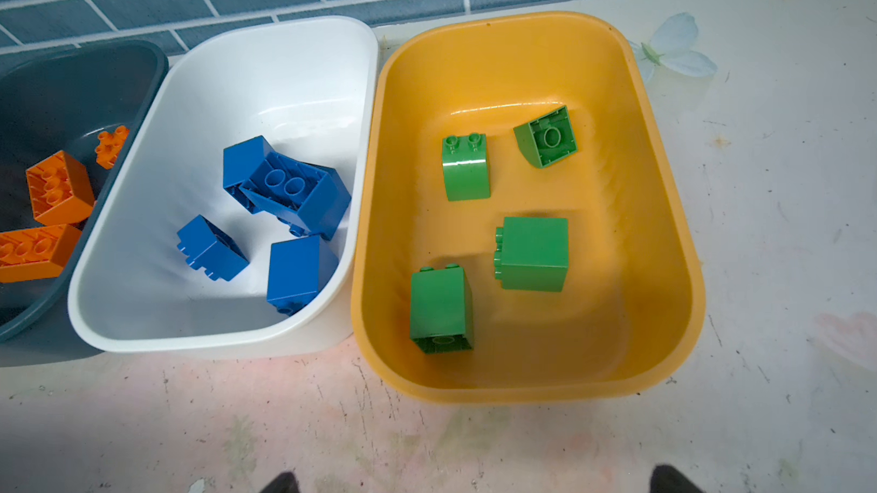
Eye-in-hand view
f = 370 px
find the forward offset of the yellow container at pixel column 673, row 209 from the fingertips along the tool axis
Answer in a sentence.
Moving straight along its axis, the tool tip reaches the level of the yellow container at pixel column 673, row 209 after 11.4 cm.
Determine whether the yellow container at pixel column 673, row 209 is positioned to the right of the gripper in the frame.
yes
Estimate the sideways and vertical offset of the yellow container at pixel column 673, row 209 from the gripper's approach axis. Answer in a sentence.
The in-plane displacement from the gripper axis to the yellow container at pixel column 673, row 209 amounts to 10.3 cm to the right and 3.5 cm up.
